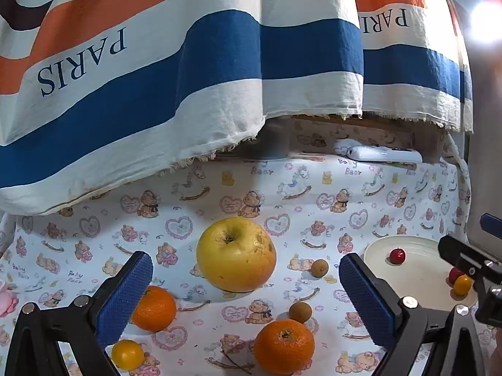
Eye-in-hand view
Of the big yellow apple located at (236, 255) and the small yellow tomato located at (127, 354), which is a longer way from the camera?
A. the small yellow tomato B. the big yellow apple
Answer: B. the big yellow apple
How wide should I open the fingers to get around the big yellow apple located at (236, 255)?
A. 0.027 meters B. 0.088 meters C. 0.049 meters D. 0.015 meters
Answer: B. 0.088 meters
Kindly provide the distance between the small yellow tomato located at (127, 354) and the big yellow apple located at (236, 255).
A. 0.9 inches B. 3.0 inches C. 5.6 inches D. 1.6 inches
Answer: C. 5.6 inches
